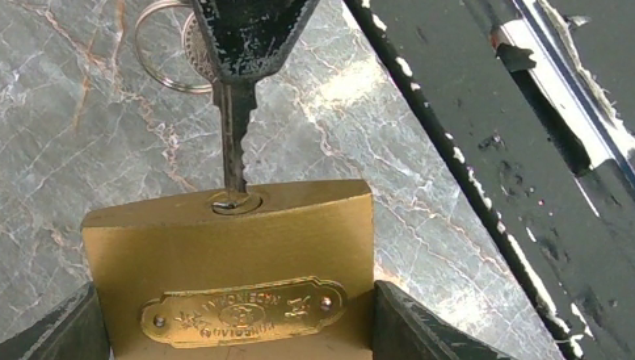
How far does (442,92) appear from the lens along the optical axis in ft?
0.782

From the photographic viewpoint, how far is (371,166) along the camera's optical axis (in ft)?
0.735

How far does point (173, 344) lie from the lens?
13.1 centimetres

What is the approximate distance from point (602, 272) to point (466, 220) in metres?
0.059

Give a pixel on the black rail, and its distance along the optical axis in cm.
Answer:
[577, 145], 24.5 cm

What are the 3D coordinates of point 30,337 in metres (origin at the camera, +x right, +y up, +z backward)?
(-0.053, -0.029, -0.097)

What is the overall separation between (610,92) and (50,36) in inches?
8.86

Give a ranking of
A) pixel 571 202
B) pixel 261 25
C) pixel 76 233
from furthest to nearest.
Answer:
pixel 571 202 > pixel 76 233 > pixel 261 25

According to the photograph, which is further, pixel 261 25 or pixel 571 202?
pixel 571 202

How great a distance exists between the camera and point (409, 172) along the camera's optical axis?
227 millimetres

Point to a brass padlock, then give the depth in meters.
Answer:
(228, 283), 0.127 meters

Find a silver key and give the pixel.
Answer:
(232, 130)

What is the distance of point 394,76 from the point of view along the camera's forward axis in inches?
9.33

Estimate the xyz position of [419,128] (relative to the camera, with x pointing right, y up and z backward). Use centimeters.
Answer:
(3.9, 2.0, -23.2)

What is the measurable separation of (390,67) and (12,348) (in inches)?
7.18

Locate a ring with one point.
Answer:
(164, 44)

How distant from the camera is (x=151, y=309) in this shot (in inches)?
5.02

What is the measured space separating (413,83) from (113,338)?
0.157 metres

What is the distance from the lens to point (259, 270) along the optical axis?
127mm

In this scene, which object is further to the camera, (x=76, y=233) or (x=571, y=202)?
(x=571, y=202)

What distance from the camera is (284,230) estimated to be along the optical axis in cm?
12.5
